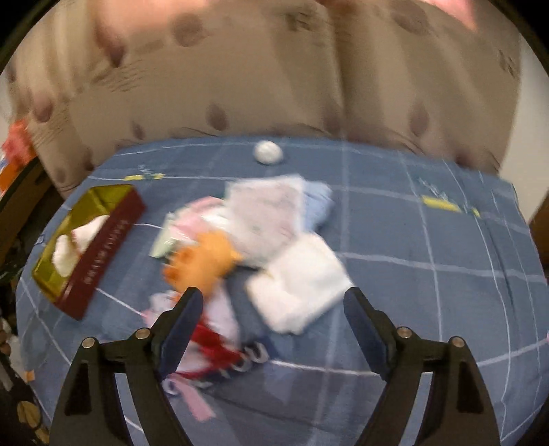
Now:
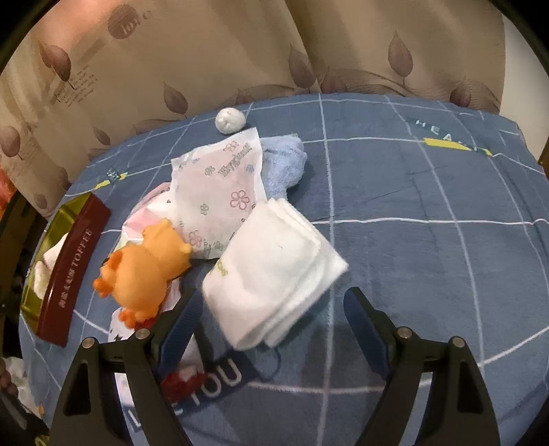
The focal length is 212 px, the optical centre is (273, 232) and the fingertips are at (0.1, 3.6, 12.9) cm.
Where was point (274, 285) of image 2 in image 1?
[308, 290]
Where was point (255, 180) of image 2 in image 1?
[296, 217]
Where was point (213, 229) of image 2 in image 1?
[260, 245]
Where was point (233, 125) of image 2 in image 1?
[273, 158]
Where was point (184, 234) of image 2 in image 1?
[235, 245]
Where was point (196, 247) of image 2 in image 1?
[243, 257]
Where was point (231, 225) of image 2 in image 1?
[274, 245]
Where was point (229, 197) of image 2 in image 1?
[274, 224]
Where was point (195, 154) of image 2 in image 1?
[249, 184]
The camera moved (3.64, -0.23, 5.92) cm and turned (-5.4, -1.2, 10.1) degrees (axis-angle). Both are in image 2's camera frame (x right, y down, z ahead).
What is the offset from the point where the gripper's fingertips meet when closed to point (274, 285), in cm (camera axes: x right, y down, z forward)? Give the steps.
Match in image 1: (308, 290)
Lens distortion: too large to triangulate
Depth by eye ≈ 10.6 cm
Right of the camera = (x − centre x) × depth / focal length = (274 − 273) × 10.6 / 212 = 0.0 cm
Down from the camera = (y − centre y) × depth / focal length = (285 − 232) × 10.6 / 212 = 2.6 cm
From the fingertips = (right, down, depth) − fingertips = (0.0, 2.6, 10.6) − (0.1, 3.6, 12.9) = (-0.1, -1.0, -2.3) cm
If I closed now, would that point be between the fingertips? maybe
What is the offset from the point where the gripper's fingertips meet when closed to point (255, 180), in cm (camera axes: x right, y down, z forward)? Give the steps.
Match in image 1: (296, 217)
Lens distortion: small
Without the rotation = (296, 217) rotated by (5.4, 1.2, -10.1) degrees = (296, 192)
Disparity in x = 296 − 255 = 41 px
Pixels from centre = 296 − 273 = 23 px
Depth = (focal length × move right − pixels from centre × move ahead) / disparity = (212 × 3.64 − 23 × 5.92) / 41 = (771.68 − 136.16) / 41 = 635.52 / 41 = 15.5 cm
Right of the camera = (x − centre x) × depth / focal length = (255 − 273) × 15.5 / 212 = -1.3 cm
Down from the camera = (y − centre y) × depth / focal length = (180 − 232) × 15.5 / 212 = -3.8 cm
From the fingertips = (right, down, depth) − fingertips = (-1.3, -3.8, 15.5) − (0.1, 3.6, 12.9) = (-1.4, -7.4, 2.6) cm
If I closed now, would that point be between the fingertips? no
